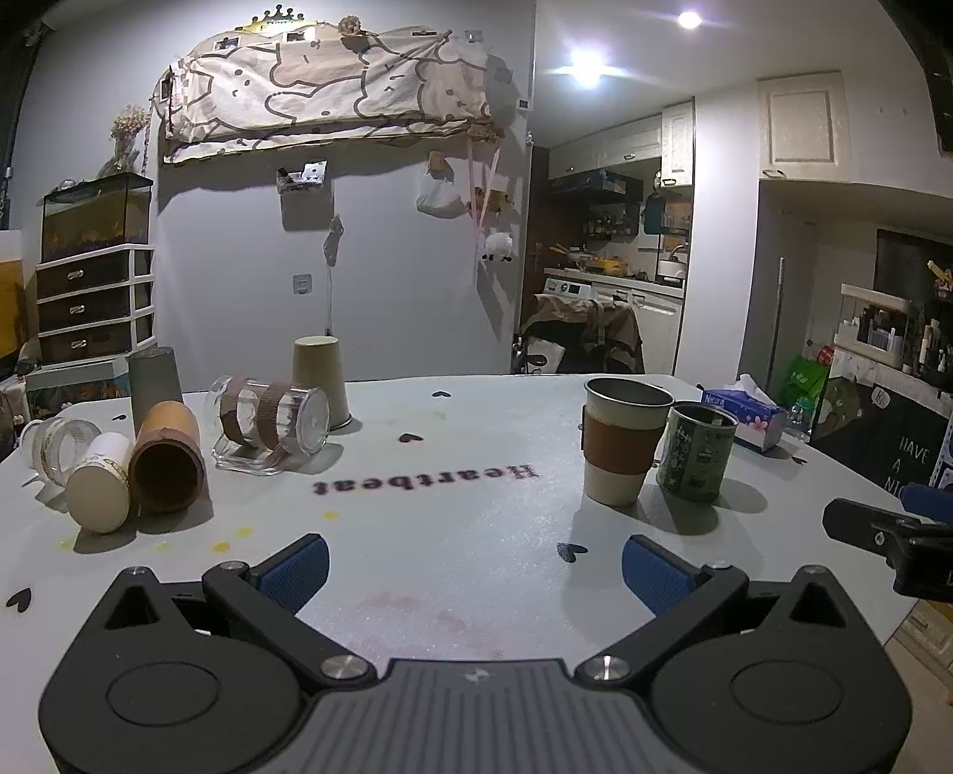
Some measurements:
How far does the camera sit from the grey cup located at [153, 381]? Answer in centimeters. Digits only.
40.0
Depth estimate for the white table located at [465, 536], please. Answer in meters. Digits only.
0.338
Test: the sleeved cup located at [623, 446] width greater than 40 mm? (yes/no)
Yes
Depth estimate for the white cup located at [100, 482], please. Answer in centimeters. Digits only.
26.0
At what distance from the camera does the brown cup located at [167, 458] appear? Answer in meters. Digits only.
0.337
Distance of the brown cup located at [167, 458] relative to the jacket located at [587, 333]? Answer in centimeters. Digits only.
130.7
